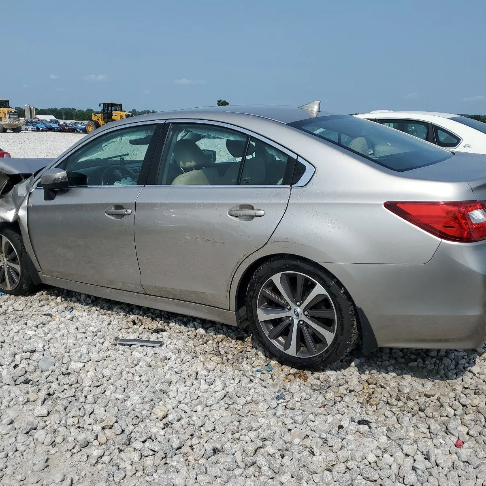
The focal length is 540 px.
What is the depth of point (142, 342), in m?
4.059
